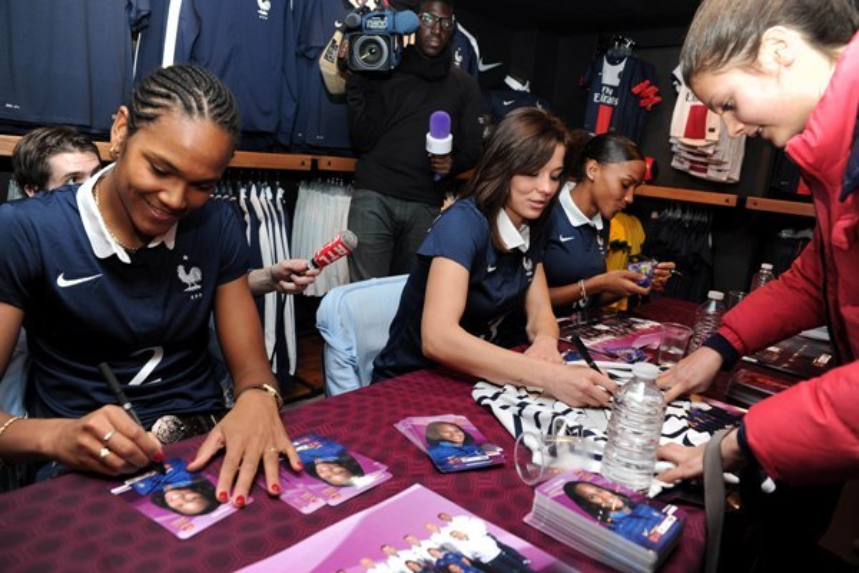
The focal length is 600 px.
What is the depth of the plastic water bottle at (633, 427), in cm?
101.8
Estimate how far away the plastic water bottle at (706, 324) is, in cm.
198.7
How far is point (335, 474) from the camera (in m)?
0.94
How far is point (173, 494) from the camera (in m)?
0.83
